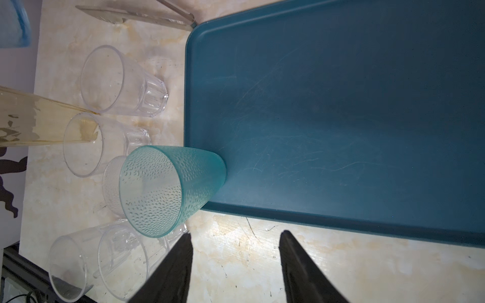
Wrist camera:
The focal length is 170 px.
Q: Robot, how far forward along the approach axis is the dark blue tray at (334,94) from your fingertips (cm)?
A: 15.7 cm.
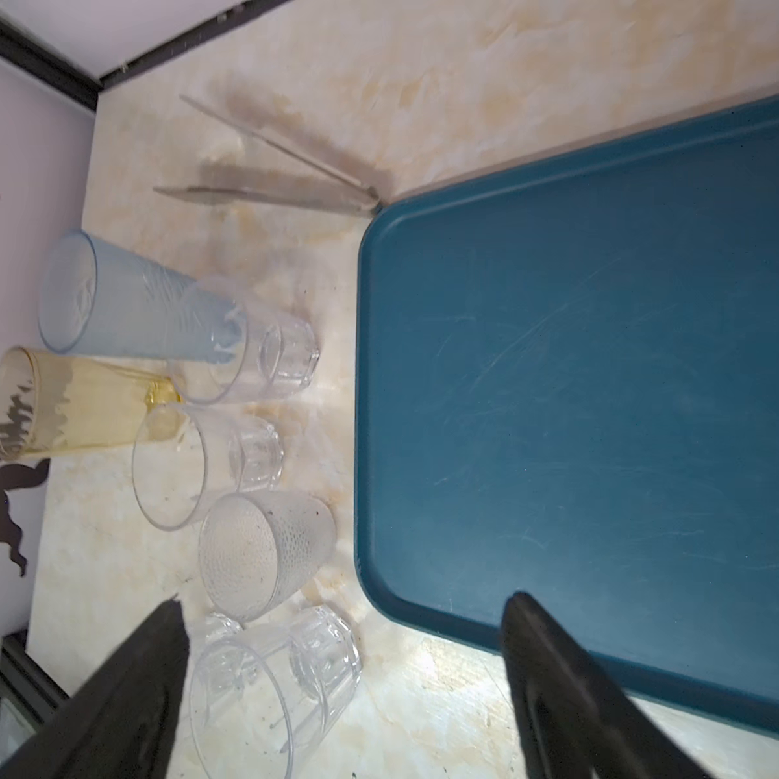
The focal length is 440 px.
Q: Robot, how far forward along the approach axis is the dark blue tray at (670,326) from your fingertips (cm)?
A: 15.5 cm.
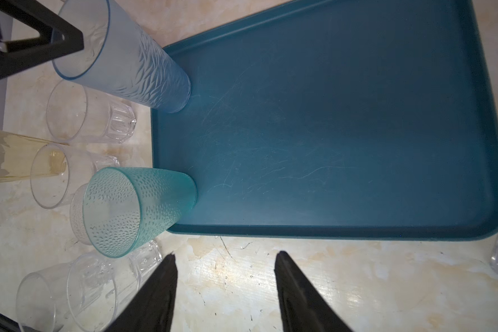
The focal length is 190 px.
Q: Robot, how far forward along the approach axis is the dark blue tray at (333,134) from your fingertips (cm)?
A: 15.2 cm.
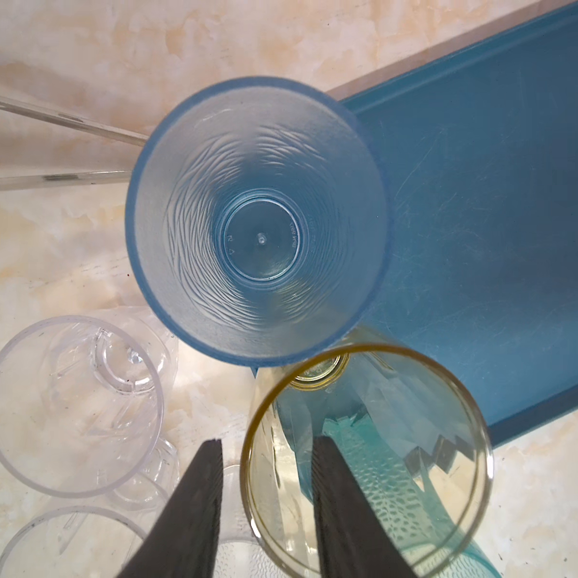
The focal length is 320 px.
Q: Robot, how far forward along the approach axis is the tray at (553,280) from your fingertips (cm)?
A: 16.3 cm.
